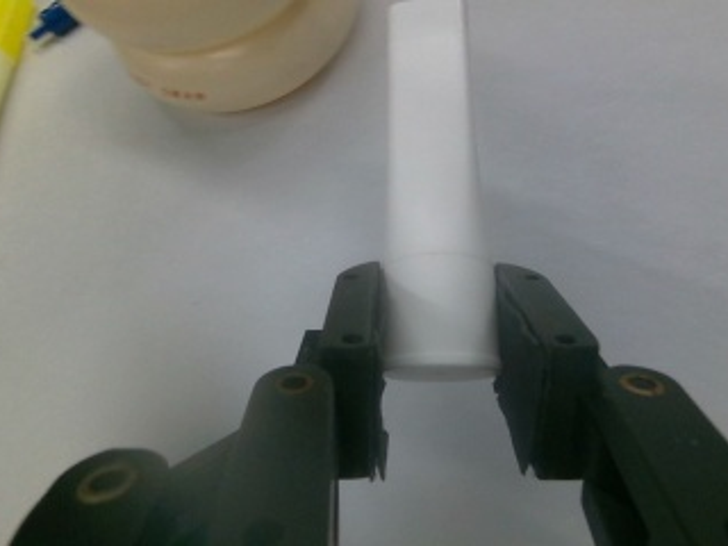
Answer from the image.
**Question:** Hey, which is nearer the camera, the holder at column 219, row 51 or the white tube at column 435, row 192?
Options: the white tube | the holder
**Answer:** the white tube

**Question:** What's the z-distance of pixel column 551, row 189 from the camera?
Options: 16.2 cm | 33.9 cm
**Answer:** 16.2 cm

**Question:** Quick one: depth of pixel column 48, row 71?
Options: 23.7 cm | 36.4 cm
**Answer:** 23.7 cm

